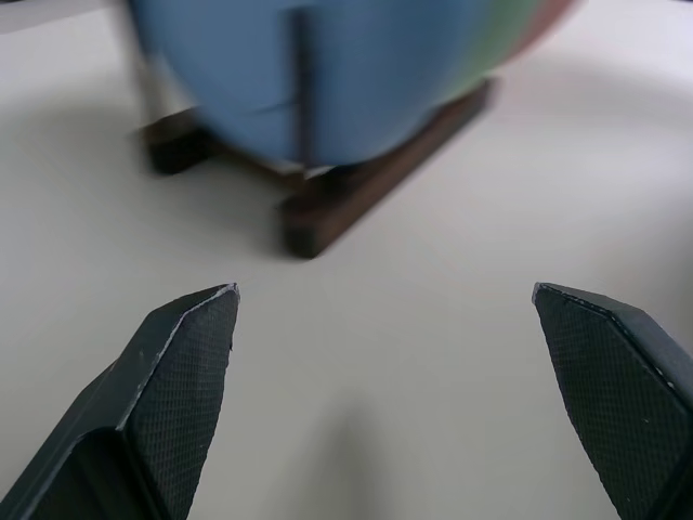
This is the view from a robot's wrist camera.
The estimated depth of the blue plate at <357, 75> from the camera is 6 in.
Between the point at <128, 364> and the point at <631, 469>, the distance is 3 in.
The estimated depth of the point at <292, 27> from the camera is 5 in.
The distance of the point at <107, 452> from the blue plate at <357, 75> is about 5 in.
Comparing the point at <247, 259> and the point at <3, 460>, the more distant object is the point at <247, 259>.
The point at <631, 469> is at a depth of 3 in.
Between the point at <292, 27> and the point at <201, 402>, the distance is 5 in.
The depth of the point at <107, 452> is 2 in.
